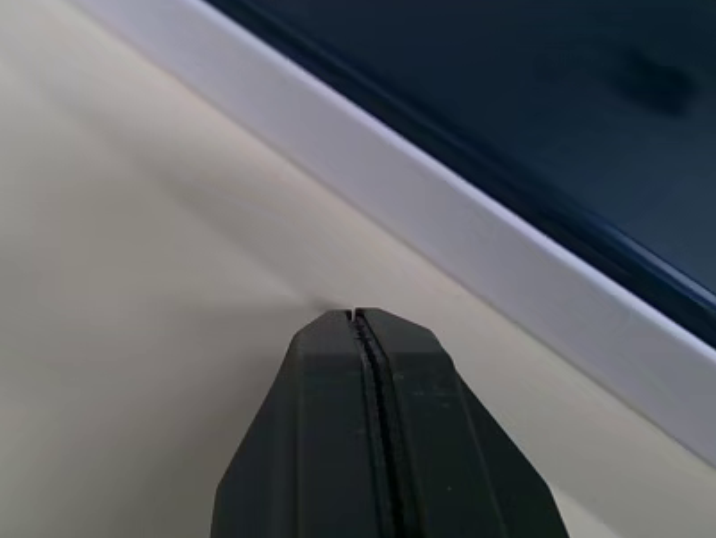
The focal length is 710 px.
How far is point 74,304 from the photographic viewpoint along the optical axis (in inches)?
3.79

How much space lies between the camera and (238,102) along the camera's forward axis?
11.5 cm

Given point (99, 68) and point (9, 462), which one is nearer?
point (9, 462)

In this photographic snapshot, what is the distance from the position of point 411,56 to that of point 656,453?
6.6 centimetres

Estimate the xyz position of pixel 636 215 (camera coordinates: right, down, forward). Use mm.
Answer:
(38, -7, 100)

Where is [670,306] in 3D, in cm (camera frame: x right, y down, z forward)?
(4.1, 0.5, 9.8)

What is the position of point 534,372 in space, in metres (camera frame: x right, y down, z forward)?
(0.025, 0.015, 0.104)

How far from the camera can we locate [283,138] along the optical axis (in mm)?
115

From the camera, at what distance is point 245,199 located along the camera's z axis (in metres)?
0.113

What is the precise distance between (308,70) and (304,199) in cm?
2.1

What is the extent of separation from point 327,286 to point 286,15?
0.042 meters

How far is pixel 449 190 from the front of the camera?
0.338 feet

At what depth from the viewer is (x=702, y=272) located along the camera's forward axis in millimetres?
100

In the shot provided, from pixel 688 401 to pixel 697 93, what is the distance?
0.172 ft

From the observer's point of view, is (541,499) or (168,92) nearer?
(541,499)

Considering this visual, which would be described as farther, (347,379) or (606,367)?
(606,367)

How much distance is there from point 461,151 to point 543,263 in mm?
20

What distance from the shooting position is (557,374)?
10.5cm

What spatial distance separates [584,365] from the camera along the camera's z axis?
104 millimetres

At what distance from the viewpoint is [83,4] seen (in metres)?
0.121

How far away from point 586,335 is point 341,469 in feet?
0.168
